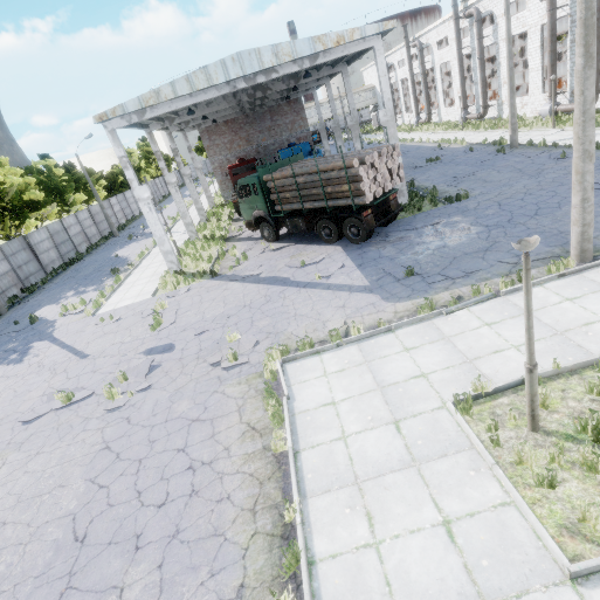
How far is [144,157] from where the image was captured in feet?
249

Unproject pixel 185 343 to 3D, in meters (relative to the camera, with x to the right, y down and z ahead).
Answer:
(-3.87, 1.43, 12.63)

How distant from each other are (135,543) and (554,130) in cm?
3197

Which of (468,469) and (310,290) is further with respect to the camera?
(310,290)

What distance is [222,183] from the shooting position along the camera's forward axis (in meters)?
38.3

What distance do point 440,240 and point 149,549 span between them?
12.9 m

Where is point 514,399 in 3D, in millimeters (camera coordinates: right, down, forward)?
(3859, 1779, 6840)

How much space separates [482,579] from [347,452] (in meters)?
2.66

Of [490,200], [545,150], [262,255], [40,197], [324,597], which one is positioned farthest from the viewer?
[40,197]

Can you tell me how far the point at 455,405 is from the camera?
6.96 meters

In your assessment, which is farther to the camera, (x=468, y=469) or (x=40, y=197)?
(x=40, y=197)

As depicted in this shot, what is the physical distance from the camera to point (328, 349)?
388 inches

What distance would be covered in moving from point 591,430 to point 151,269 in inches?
882

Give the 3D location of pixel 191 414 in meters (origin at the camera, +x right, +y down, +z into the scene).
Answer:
(-2.63, 2.75, 9.10)

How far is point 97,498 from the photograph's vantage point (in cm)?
755

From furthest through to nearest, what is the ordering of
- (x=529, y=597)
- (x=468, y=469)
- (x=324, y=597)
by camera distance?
1. (x=468, y=469)
2. (x=324, y=597)
3. (x=529, y=597)

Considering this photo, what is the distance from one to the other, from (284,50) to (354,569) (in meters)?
18.6

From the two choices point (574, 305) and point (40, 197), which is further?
point (40, 197)

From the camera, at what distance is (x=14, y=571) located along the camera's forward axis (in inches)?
260

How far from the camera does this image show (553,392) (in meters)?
6.73

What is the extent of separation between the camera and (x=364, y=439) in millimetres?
6996

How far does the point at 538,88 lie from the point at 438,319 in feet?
111

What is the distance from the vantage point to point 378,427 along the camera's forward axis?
7.15 meters
